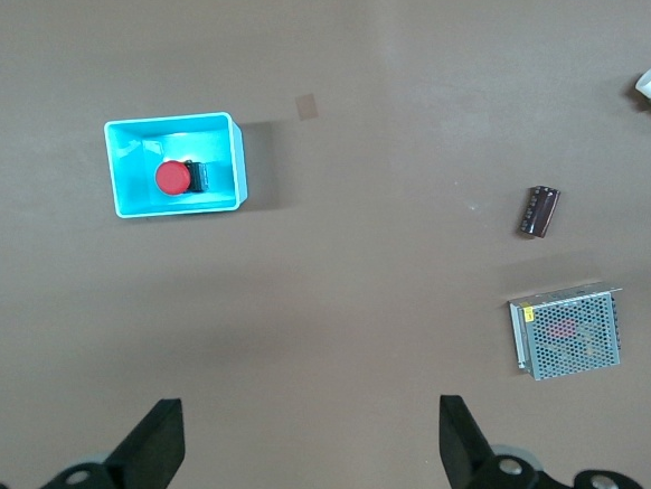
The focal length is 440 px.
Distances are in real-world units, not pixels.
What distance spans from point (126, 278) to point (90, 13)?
33.5 centimetres

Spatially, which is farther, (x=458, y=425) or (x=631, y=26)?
(x=631, y=26)

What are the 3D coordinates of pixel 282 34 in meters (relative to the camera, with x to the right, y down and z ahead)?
(-0.053, -0.259, 0.532)

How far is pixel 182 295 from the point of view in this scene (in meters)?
0.59

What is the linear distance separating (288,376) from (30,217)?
0.40 meters

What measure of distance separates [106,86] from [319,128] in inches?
10.79

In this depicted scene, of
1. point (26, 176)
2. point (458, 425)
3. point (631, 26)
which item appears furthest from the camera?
point (26, 176)

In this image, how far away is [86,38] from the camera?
547 mm

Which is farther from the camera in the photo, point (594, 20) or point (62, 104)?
point (62, 104)

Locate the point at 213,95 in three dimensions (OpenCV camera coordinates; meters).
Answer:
(-0.141, -0.187, 0.548)

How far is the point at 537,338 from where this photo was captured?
532 mm

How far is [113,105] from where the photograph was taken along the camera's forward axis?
0.56 meters

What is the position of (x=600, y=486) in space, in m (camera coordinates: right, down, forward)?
(0.060, 0.053, 0.093)

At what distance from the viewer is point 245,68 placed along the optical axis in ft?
1.77

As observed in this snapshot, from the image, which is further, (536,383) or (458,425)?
(536,383)

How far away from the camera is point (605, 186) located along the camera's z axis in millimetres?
535

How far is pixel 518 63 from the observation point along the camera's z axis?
521 millimetres

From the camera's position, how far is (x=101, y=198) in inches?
22.64

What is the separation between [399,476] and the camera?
1.996 ft

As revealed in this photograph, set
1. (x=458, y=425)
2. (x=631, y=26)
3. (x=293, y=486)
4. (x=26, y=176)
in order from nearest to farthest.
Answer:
(x=458, y=425)
(x=631, y=26)
(x=26, y=176)
(x=293, y=486)

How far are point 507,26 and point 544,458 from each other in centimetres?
57.7

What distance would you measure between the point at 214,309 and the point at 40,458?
1.128 feet

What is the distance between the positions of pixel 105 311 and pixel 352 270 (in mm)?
341
